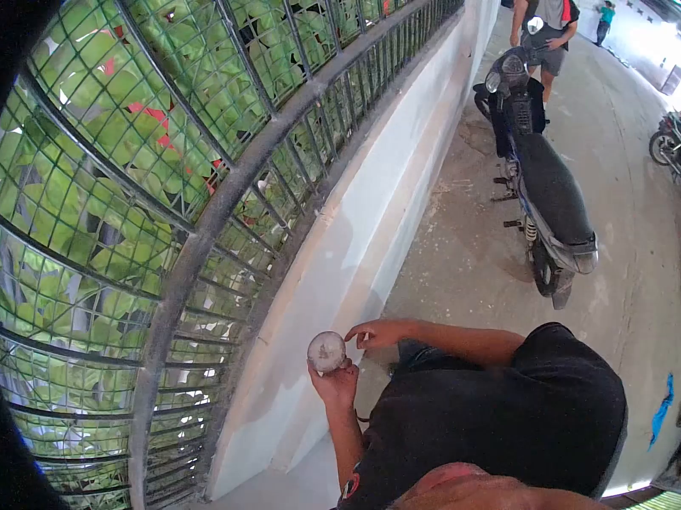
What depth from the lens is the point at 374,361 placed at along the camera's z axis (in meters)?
1.450

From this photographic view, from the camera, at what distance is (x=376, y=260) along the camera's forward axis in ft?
3.181

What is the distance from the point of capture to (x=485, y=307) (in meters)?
1.376

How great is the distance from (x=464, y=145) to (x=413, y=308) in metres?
1.331

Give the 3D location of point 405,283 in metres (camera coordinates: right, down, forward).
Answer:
(0.397, 0.176, 1.562)

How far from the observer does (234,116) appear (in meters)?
0.321

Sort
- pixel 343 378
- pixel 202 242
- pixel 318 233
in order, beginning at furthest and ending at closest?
pixel 318 233 → pixel 343 378 → pixel 202 242

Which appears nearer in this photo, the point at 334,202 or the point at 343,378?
the point at 343,378

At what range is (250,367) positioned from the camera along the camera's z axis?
1.729ft

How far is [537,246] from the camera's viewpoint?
1.131m

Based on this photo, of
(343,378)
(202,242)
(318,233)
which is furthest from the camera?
(318,233)

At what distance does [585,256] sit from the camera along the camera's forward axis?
0.667 m

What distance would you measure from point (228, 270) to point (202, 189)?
0.183 meters

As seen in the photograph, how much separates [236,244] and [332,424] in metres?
0.408

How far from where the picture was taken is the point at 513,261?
141.4cm

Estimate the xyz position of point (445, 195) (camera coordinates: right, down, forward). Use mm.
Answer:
(726, -417, 1688)

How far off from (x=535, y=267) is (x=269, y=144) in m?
1.564

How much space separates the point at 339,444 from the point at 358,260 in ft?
2.037

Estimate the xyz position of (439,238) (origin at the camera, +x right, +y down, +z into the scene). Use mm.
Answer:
(636, -107, 1597)

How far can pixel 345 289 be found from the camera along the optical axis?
3.047 feet

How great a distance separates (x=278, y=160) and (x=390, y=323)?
41.9 centimetres
